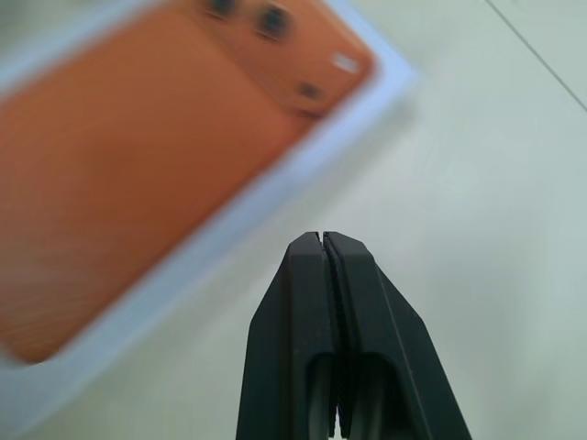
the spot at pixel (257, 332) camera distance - 6.5 cm
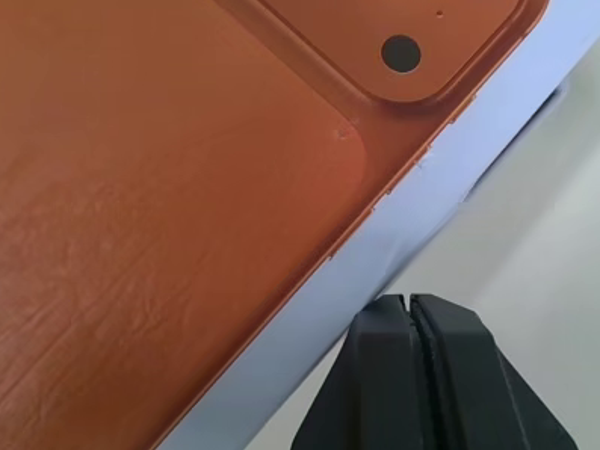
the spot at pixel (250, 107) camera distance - 9.9 cm
